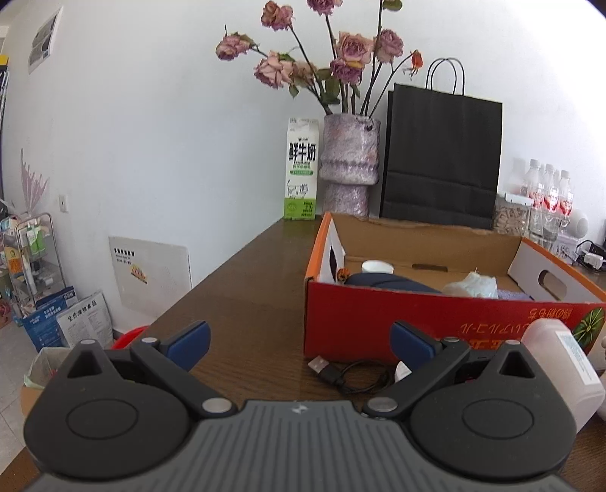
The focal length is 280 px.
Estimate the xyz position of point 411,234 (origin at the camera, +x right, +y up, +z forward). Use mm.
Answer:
(162, 27, 391)

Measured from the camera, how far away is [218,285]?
33.3 cm

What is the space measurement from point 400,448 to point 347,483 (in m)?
0.01

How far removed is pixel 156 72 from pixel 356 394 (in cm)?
100.6

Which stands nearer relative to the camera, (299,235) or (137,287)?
(299,235)

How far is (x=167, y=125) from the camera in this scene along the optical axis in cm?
75.6

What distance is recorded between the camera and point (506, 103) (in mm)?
511

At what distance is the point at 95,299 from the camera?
107.0 centimetres

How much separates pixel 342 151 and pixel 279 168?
0.22 meters

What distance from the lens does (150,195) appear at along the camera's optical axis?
33.56 inches

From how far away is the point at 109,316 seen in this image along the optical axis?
1.14 metres

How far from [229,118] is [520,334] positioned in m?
0.79

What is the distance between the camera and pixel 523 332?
17.5cm

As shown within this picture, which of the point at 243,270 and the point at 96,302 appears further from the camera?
the point at 96,302

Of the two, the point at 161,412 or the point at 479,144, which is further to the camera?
the point at 479,144

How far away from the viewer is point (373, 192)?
64.9 cm

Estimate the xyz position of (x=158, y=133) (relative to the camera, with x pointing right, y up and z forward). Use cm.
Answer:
(-46.0, 38.7, 77.2)

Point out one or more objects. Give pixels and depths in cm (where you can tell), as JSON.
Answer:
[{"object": "black USB cable", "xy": [348, 375]}, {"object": "milk carton", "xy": [301, 170], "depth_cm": 61.5}, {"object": "black paper bag", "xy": [441, 159], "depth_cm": 52.4}]
